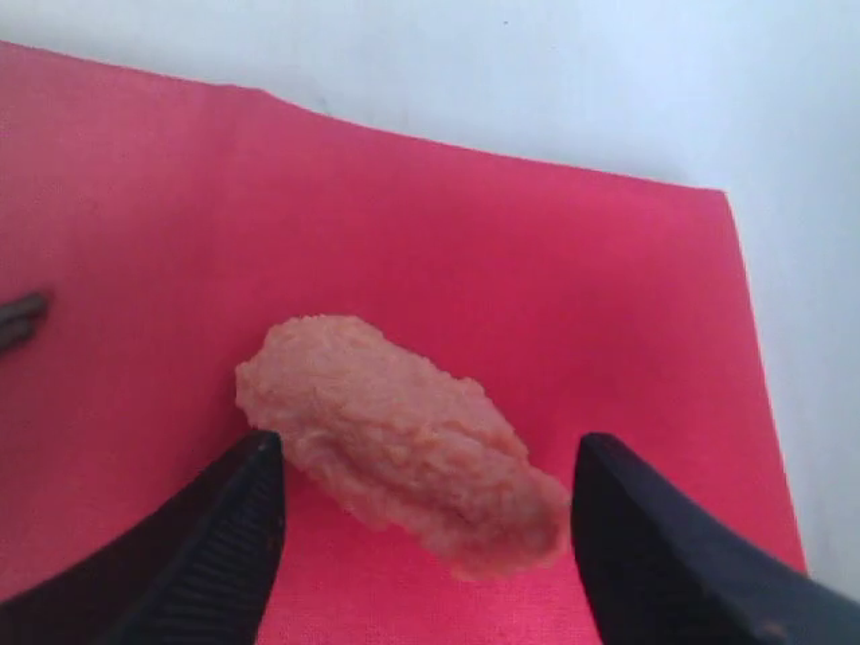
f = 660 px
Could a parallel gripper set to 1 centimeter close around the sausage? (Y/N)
N

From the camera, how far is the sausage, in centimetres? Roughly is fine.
Its depth is about 12 centimeters.

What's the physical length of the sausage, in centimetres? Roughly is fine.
I make the sausage about 7 centimeters.

